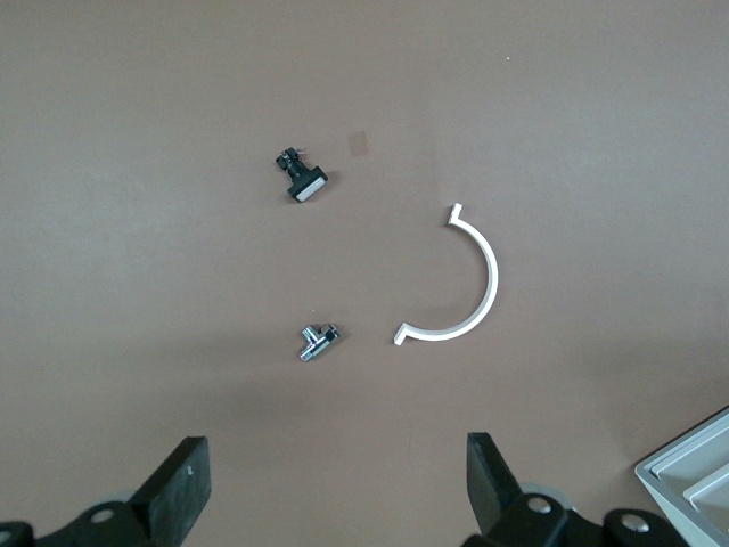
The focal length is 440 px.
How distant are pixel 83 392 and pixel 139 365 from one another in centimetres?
9.2

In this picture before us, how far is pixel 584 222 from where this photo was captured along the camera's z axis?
0.56m

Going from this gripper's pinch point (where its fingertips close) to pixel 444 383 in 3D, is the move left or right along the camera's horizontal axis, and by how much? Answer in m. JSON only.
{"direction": "right", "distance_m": 0.112}

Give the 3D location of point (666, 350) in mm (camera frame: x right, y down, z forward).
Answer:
(388, 93, 567)

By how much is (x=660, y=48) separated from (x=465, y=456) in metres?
0.57

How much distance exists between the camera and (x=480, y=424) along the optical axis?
0.59 meters

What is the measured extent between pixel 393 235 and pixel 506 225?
0.14 metres

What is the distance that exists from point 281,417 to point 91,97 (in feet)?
1.62

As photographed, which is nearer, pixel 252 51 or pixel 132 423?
pixel 252 51

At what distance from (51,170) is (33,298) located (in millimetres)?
176

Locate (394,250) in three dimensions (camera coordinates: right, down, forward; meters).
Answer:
(0.034, -0.037, 0.573)

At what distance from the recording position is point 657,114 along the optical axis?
0.54 metres

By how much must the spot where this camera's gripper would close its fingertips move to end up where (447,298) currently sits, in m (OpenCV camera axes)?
(0.113, -0.037, 0.411)

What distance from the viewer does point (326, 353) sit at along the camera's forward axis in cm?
58.9

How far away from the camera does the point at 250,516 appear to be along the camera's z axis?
2.011ft

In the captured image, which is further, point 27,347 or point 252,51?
point 27,347

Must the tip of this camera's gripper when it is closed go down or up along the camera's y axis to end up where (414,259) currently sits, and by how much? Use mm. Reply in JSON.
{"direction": "up", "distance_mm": 87}

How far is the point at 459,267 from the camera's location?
1.873 ft

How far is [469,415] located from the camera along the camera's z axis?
58.7cm

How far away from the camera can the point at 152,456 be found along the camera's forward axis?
0.61 meters

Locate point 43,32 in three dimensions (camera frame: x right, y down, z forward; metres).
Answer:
(-0.421, -0.320, 0.570)

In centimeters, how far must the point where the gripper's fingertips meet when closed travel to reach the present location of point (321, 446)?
47.0

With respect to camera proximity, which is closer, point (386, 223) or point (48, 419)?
point (386, 223)

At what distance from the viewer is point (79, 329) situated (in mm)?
603

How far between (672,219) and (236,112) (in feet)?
1.88
